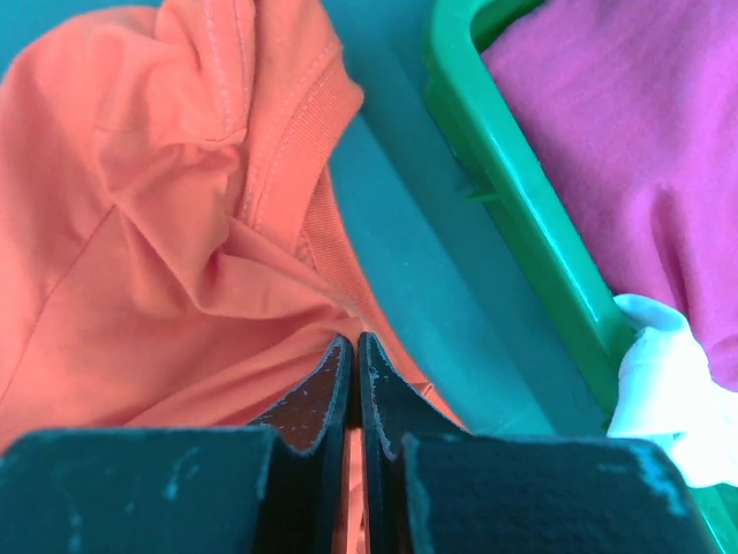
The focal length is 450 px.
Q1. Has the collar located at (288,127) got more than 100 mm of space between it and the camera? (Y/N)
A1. Y.

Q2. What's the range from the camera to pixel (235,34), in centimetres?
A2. 14

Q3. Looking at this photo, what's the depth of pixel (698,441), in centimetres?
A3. 14

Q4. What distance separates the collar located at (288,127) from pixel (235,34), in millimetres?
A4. 33

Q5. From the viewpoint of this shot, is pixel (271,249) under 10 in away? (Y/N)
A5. Y.

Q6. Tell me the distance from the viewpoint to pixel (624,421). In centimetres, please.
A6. 13

